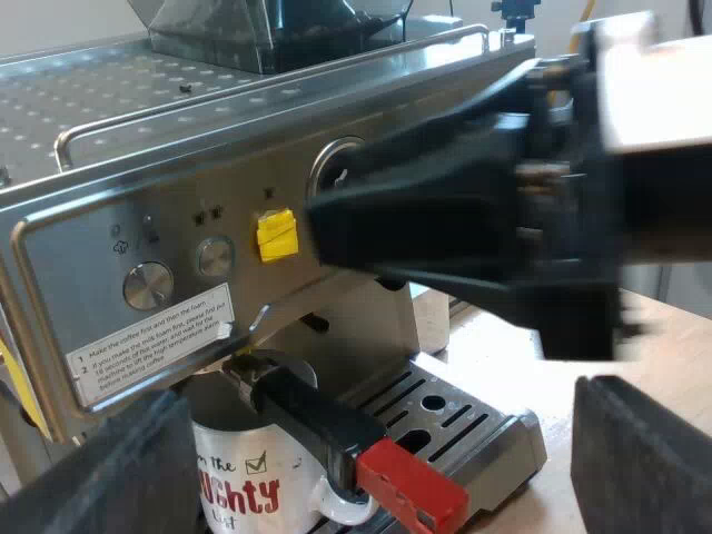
[INFO] point (x=162, y=109)/point (x=526, y=211) closer to camera: Point (x=526, y=211).
[INFO] point (x=587, y=492) depth value: 11.3 cm.
[INFO] drip tray (x, y): (x=473, y=428)
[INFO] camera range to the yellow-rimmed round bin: Can't see any yellow-rimmed round bin.
